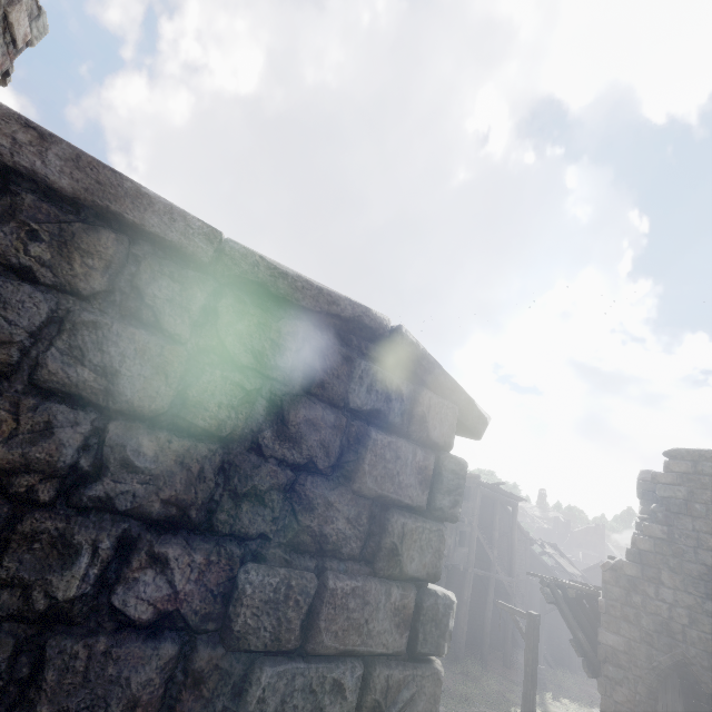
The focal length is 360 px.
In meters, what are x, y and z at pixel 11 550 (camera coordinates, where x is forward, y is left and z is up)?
(1.37, 1.32, -0.75)

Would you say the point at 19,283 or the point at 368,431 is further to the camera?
the point at 368,431

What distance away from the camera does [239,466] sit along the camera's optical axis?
6.16 feet

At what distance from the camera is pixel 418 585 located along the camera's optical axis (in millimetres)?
2373

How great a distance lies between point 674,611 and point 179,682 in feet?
46.5

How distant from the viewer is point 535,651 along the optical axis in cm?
1096

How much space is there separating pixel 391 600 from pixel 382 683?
16.7 inches

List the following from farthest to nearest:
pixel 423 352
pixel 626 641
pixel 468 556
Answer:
pixel 468 556 → pixel 626 641 → pixel 423 352

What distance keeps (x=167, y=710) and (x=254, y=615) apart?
0.46m

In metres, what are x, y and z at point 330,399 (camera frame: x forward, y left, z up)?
(2.24, 0.16, -0.28)

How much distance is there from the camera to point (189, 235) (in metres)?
1.90

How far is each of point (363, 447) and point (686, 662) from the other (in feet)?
44.8

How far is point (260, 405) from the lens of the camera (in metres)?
1.99

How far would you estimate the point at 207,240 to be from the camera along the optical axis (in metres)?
1.95

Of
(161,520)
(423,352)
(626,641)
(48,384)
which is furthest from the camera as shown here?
(626,641)

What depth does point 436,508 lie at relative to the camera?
2537mm

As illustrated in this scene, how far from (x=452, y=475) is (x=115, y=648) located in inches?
83.2

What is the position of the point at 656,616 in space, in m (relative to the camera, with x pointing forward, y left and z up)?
(10.28, -8.69, -7.53)

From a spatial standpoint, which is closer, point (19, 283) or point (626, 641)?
point (19, 283)

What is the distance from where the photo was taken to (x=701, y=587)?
9875 mm

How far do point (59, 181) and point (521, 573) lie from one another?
1420 inches

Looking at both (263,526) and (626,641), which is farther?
(626,641)

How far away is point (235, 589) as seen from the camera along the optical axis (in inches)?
68.4
